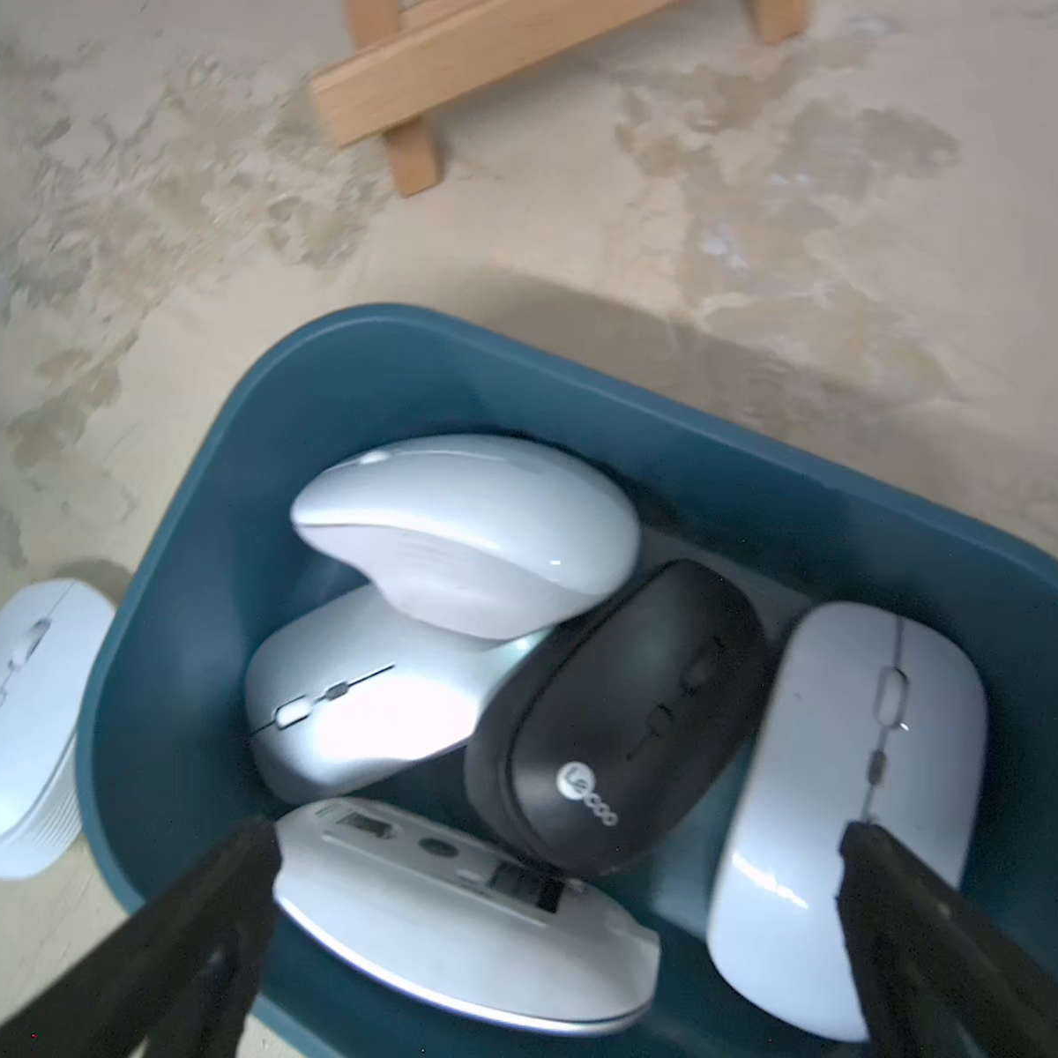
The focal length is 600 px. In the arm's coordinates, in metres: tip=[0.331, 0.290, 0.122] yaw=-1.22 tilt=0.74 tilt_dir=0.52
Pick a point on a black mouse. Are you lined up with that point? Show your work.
Black mouse: at (616, 721)
Where the gripper would land if lowered vertically: (598, 796)
Error right in the image ≈ 0.006 m
Error up in the image ≈ 0.018 m
Image right, in the arm's axes = (cos(yaw), sin(yaw)) = (cos(-1.22), sin(-1.22)) = (0.344, -0.939)
Image up, in the arm's axes = (-sin(yaw), cos(yaw)) = (0.939, 0.344)
Move = error right · image right + error up · image up = 0.006 · (0.344, -0.939) + 0.018 · (0.939, 0.344) = (0.019, 0.001) m
Goal = tip + move = (0.331, 0.290) + (0.019, 0.001) = (0.350, 0.291) m
Distance to move = √(0.019² + 0.001²) = 0.019 m
Lined up (within 0.02 m)? 0.019 < 0.02, so yes
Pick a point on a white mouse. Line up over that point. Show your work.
White mouse: at (488, 531)
Where the gripper would land if lowered vertically: (598, 796)
Error right in the image ≈ -0.029 m
Error up in the image ≈ 0.066 m
Image right, in the arm's axes = (cos(yaw), sin(yaw)) = (cos(-1.22), sin(-1.22)) = (0.344, -0.939)
Image up, in the arm's axes = (-sin(yaw), cos(yaw)) = (0.939, 0.344)
Move = error right · image right + error up · image up = -0.029 · (0.344, -0.939) + 0.066 · (0.939, 0.344) = (0.052, 0.050) m
Goal = tip + move = (0.331, 0.290) + (0.052, 0.050) = (0.383, 0.340) m
Distance to move = √(0.052² + 0.050²) = 0.072 m
Lined up to begin with (within 0.02 m)? 0.072 ≥ 0.02, so no
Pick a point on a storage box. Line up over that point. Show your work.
Storage box: at (387, 372)
Where the gripper would land if lowered vertically: (598, 796)
Error right in the image ≈ -0.065 m
Error up in the image ≈ 0.116 m
Image right, in the arm's axes = (cos(yaw), sin(yaw)) = (cos(-1.22), sin(-1.22)) = (0.344, -0.939)
Image up, in the arm's axes = (-sin(yaw), cos(yaw)) = (0.939, 0.344)
Move = error right · image right + error up · image up = -0.065 · (0.344, -0.939) + 0.116 · (0.939, 0.344) = (0.087, 0.101) m
Goal = tip + move = (0.331, 0.290) + (0.087, 0.101) = (0.418, 0.391) m
Distance to move = √(0.087² + 0.101²) = 0.133 m
Lined up to begin with (within 0.02 m)? 0.133 ≥ 0.02, so no
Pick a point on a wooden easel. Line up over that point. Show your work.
Wooden easel: at (440, 46)
Where the gripper would land if lowered vertically: (598, 796)
Error right in the image ≈ -0.048 m
Error up in the image ≈ 0.220 m
Image right, in the arm's axes = (cos(yaw), sin(yaw)) = (cos(-1.22), sin(-1.22)) = (0.344, -0.939)
Image up, in the arm's axes = (-sin(yaw), cos(yaw)) = (0.939, 0.344)
Move = error right · image right + error up · image up = -0.048 · (0.344, -0.939) + 0.220 · (0.939, 0.344) = (0.190, 0.121) m
Goal = tip + move = (0.331, 0.290) + (0.190, 0.121) = (0.521, 0.411) m
Distance to move = √(0.190² + 0.121²) = 0.225 m
Lined up to begin with (within 0.02 m)? 0.225 ≥ 0.02, so no
